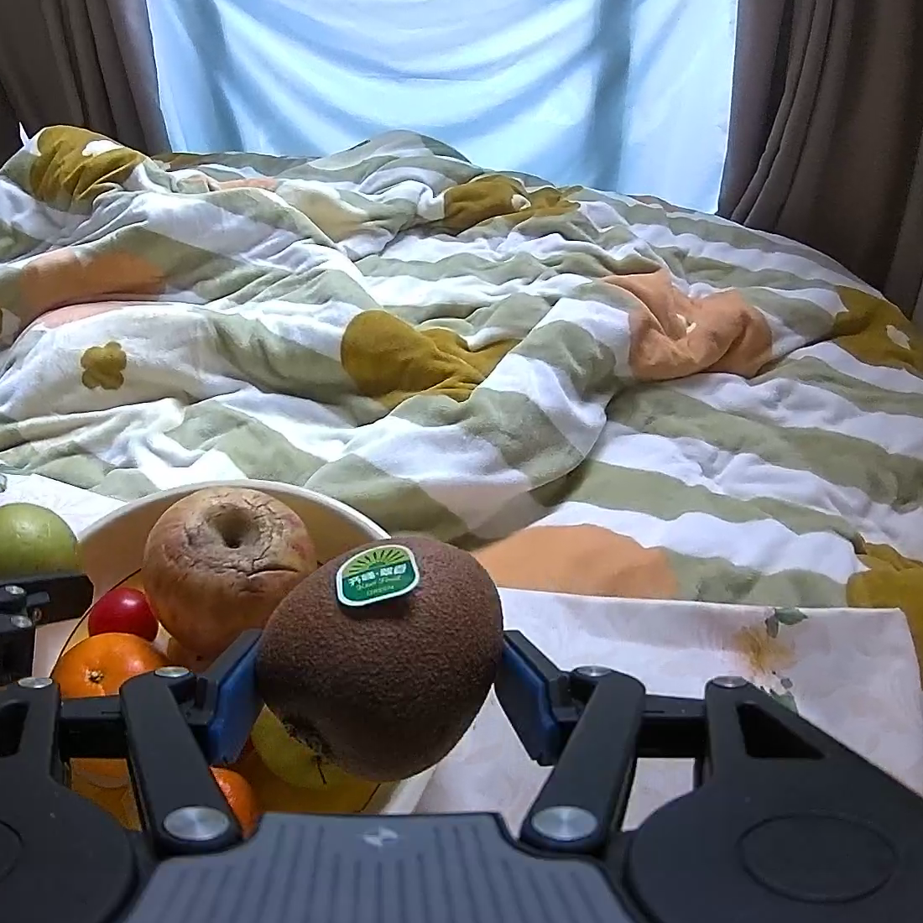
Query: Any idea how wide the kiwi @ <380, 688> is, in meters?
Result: 0.043 m
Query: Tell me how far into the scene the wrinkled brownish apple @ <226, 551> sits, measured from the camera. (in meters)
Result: 0.222 m
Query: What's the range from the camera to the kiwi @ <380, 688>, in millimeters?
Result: 106 mm
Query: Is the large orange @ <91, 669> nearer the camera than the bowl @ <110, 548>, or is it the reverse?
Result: The large orange
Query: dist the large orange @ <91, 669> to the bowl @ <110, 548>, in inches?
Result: 3.3 in
